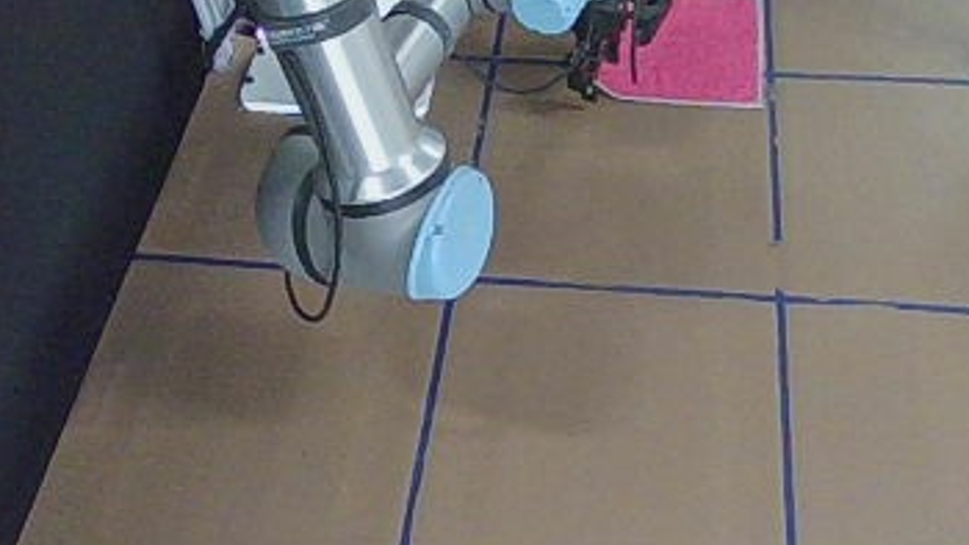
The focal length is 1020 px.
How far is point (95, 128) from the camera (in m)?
1.322
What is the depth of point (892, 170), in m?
1.361
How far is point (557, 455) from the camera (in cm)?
111.5
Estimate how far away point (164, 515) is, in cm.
107.6
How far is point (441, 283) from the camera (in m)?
0.860
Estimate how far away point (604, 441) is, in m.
1.127
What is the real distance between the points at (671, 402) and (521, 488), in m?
0.196
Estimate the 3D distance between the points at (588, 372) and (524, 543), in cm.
22.0
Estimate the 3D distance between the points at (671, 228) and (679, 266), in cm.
6.2
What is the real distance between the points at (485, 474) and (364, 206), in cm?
39.0
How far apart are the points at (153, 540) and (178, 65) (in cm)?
81.8
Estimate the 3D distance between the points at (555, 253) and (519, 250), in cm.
4.5
